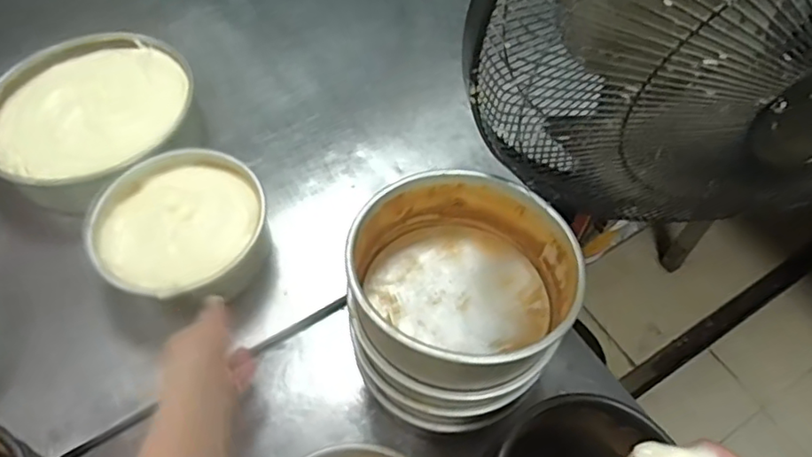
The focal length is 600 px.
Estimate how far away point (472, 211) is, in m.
0.47
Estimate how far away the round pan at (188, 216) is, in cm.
68.8
